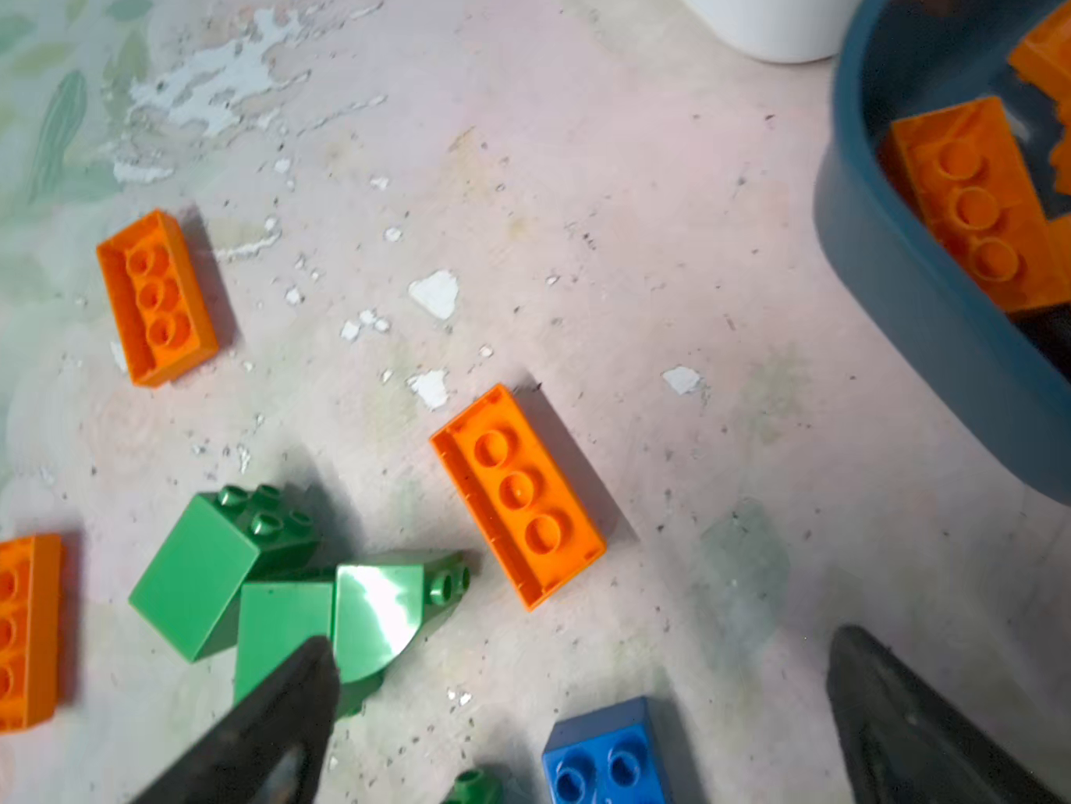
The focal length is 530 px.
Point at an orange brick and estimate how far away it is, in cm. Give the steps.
Location: (534, 522)
Edges: (465, 411), (568, 579)
Apparent size = √((568 − 465)² + (579 − 411)²) = 197 px
True size ≈ 6.4 cm
Depth = focal length × true size / apparent size = 530 × 6.4 / 197 = 17.2 cm
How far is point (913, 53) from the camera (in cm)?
16.7
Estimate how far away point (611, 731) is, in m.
0.15
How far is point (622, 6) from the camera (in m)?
0.22
